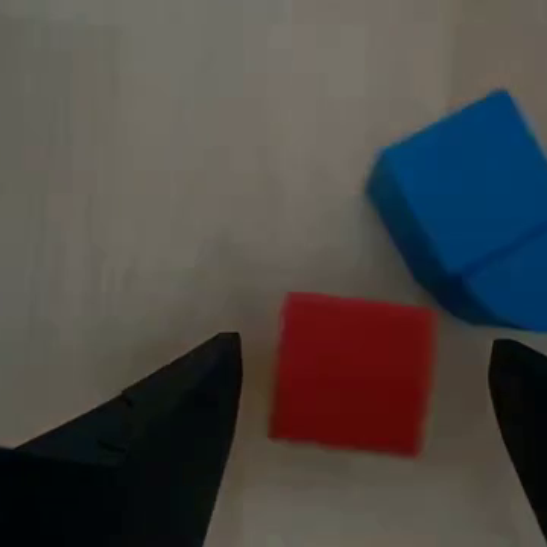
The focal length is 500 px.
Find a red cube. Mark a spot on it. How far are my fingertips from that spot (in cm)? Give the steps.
Where the fingertips would meet: at (367, 359), depth ≈ 10.9 cm
Red cube: at (354, 374), depth ≈ 9.7 cm
Ahead = object depth − fingertip depth = 9.7 − 10.9 = -1.2 cm
Right of the fingertips ≈ -0.4 cm
Down from the fingertips ≈ 0.1 cm
Distance = √(ahead² + right² + down²) = √((-1.2)² + (-0.4)² + 0.1²) = 1.3 cm
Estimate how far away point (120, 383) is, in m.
0.126
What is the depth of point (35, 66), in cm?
13.1
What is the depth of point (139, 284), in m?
0.127
